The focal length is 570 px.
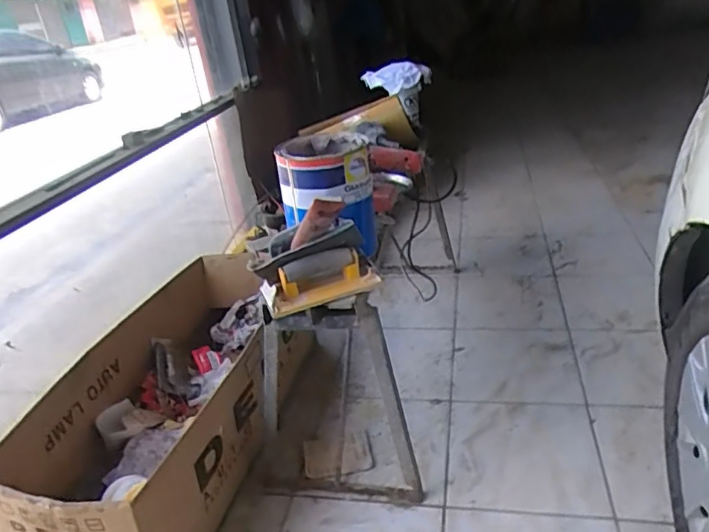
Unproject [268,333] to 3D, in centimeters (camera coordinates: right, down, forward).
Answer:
(-14.9, 11.7, 98.0)

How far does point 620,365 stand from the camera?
54.57 inches

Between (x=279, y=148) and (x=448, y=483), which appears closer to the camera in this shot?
(x=279, y=148)

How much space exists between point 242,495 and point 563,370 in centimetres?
80.1

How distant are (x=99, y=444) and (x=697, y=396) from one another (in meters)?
1.085

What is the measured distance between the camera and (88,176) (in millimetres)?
1207

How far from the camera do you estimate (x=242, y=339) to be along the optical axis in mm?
1474

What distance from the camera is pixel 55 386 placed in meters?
1.113

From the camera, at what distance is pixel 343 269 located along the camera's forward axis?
3.030 feet

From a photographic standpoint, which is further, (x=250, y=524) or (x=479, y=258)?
(x=479, y=258)

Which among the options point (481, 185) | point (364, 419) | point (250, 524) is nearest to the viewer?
point (250, 524)

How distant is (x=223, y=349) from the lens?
145.2 centimetres

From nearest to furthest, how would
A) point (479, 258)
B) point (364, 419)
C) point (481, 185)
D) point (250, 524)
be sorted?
point (250, 524), point (364, 419), point (479, 258), point (481, 185)

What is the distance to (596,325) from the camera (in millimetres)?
1537

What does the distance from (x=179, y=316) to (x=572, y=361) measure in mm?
1005

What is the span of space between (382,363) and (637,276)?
1158mm

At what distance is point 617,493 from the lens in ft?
3.456

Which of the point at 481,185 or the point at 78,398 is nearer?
the point at 78,398

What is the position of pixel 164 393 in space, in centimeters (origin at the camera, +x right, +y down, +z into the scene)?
(-43.0, 29.0, 128.7)

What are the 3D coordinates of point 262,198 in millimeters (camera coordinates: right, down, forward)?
(-328, -241, 2023)

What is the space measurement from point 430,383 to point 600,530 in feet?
1.698

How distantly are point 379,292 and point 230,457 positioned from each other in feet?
2.664

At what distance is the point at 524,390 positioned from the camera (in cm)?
133.6
